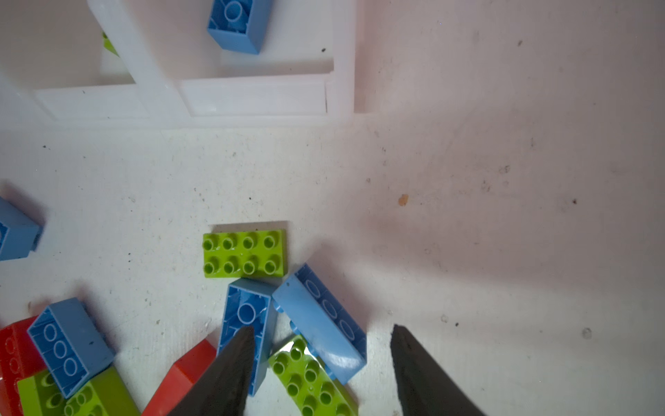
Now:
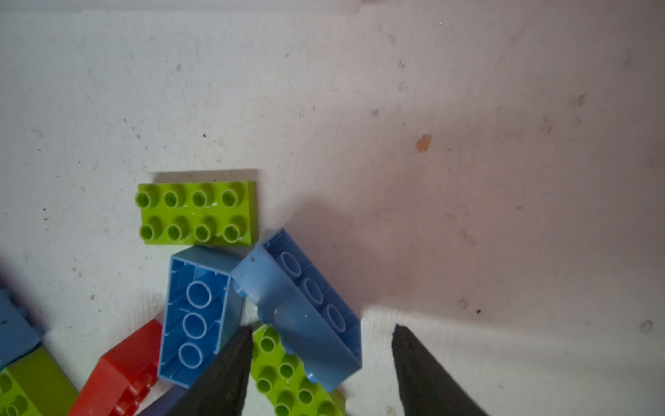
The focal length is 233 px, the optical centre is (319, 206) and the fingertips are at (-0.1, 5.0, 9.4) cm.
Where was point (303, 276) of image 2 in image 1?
[322, 298]
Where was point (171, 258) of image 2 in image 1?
[228, 286]
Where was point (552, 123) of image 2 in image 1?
[489, 184]
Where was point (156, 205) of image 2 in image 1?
[216, 248]
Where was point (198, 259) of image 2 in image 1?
[246, 286]
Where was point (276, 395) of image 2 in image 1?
[303, 398]
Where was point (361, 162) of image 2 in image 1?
[360, 214]
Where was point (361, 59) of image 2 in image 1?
[356, 146]
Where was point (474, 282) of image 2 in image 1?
[450, 300]
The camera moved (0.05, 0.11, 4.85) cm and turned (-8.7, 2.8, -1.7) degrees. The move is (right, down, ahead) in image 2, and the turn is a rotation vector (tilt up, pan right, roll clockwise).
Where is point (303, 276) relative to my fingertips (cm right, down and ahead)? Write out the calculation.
Same point in image 1: (322, 298)
Lens distortion: small, but non-square pixels can throw off triangulation
Estimated depth: about 11.8 cm
Right of the camera: about -0.8 cm
Down from the camera: about 3.3 cm
From the fingertips = (right, down, depth) - fingertips = (-0.8, 3.3, 11.8) - (-0.1, 5.0, 9.4) = (-0.7, -1.7, 2.4) cm
Would the fingertips close on that exact spot? no
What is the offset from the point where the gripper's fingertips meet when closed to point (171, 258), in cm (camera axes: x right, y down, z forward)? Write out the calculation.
Same point in image 1: (228, 286)
Lens distortion: small
With the camera's turn undone = (228, 286) rotated by (8.7, -2.8, 1.7) degrees = (217, 247)
Parallax in x = 217 - 171 = 46 px
Pixels from centre = 217 - 319 = -102 px
Depth = (focal length * move right - pixels from centre * move ahead) / parallax = (233 * 0.05 - (-102) * 4.85) / 46 = (11.65 - (-494.7)) / 46 = 506.35 / 46 = 11.0 cm
Right of the camera: about -7.0 cm
Down from the camera: about 2.3 cm
From the fingertips = (right, down, depth) - fingertips = (-7.0, 2.3, 11.0) - (-0.1, 5.0, 9.4) = (-6.9, -2.7, 1.6) cm
Would the fingertips close on that exact spot? no
